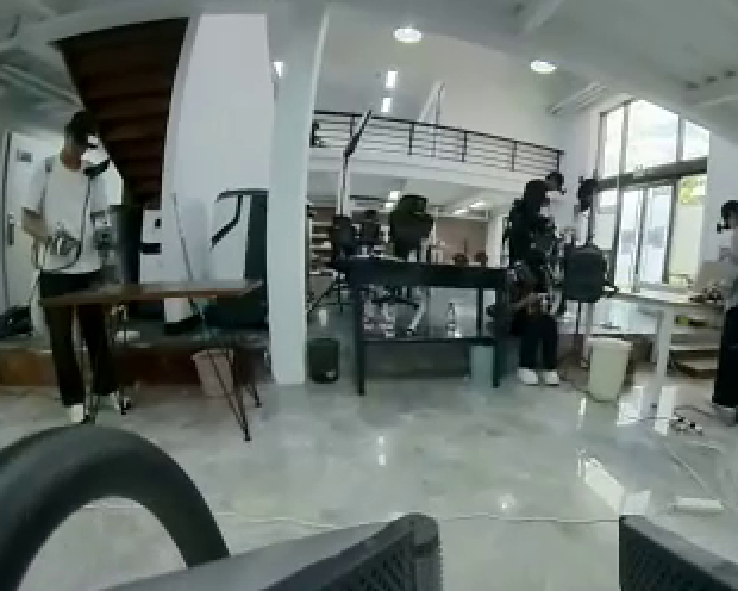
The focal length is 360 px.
How far is the spot at (244,501) from where the picture was taken? (Unit: centimeters)

about 135 centimetres

The spot at (517,558) is how far from the camera? (Unit: centimeters)

about 89 centimetres

How far does the camera sit from the spot at (724,473)? (Unit: centimeters)

about 99 centimetres

does the spot at (601,413) sit closer to the lens than the spot at (313,518) does

nope

Tell me the distance between the spot at (601,413) and the spot at (244,501). (Unit: centimeters)

about 199 centimetres

From the camera, how far is the spot at (370,308)? (Unit: centimeters)

about 276 centimetres

From the camera, how far is the spot at (246,520)? (Unit: centimeters)

about 124 centimetres

So how far is the spot at (313,518) from the spot at (370,308)? (Unit: centimeters)

about 170 centimetres

